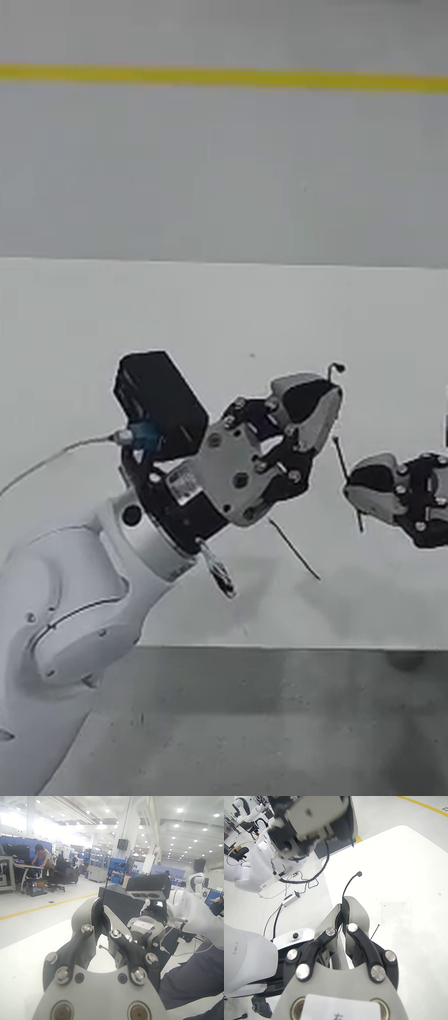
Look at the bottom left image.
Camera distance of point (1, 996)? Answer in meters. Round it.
I'd estimate 0.26 m.
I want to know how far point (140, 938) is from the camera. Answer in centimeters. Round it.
Its depth is about 19 cm.
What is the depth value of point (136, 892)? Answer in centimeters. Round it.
Around 18 cm.
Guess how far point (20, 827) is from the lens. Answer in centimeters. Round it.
That's 360 cm.
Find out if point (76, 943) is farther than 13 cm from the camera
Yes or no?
no
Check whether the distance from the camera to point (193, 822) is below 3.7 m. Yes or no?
no
